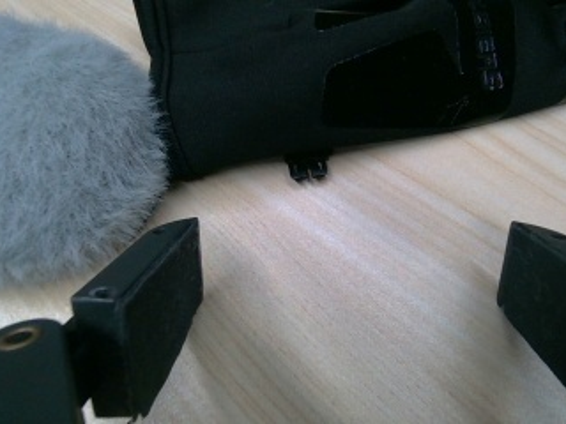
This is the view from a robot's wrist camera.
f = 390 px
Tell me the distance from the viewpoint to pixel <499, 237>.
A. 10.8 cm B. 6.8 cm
A. 10.8 cm

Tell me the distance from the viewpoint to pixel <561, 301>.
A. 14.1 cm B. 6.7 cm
B. 6.7 cm

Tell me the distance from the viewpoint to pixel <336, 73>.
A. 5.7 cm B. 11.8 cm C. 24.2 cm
B. 11.8 cm

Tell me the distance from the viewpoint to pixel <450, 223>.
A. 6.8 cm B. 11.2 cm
B. 11.2 cm

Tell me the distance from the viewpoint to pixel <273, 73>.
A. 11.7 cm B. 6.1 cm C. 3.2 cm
A. 11.7 cm

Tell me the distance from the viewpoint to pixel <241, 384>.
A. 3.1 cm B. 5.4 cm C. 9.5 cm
C. 9.5 cm

